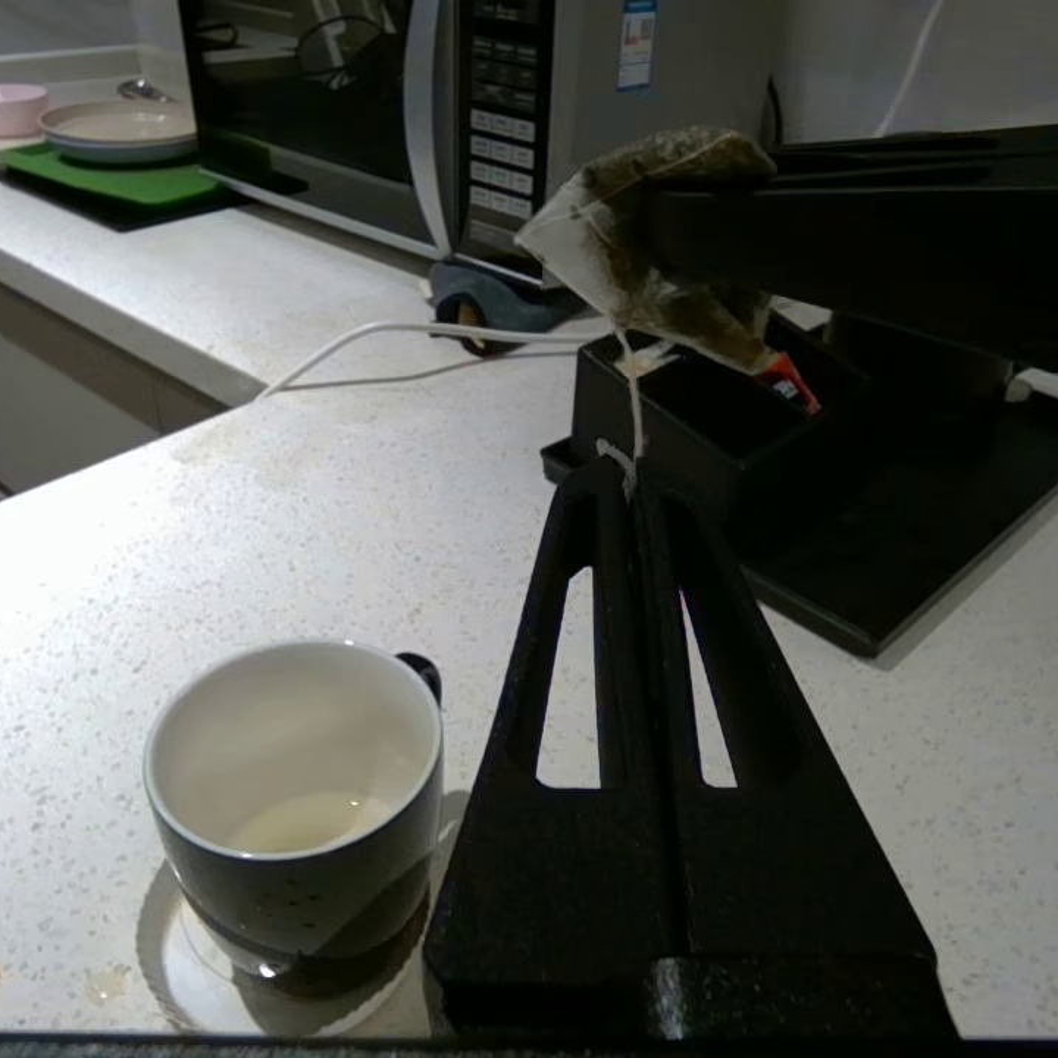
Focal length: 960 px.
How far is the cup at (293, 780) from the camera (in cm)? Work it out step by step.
Physical span ~ 11.4 cm
Opposite edges: (293, 642), (293, 991)
Apparent span = 991 - 642 = 349 px
Distance from the camera = focal length * physical span / apparent span = 960 * 11.4 / 349 = 31.4 cm
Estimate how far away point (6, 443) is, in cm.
117.6
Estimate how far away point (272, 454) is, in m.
0.613
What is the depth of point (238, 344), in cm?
74.4
